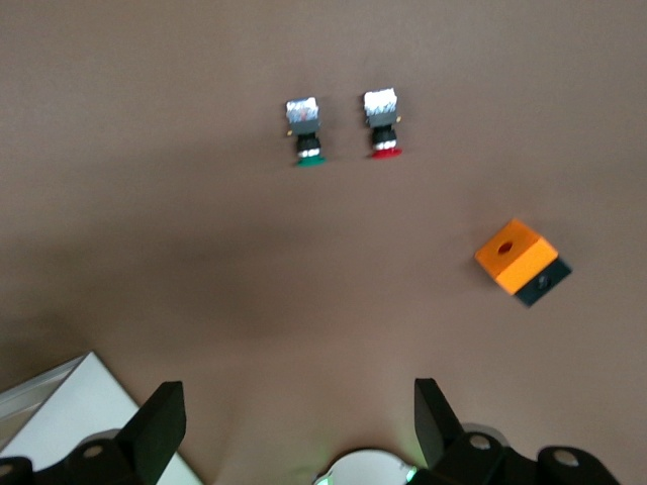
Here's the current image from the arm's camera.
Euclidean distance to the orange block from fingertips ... 393 millimeters.
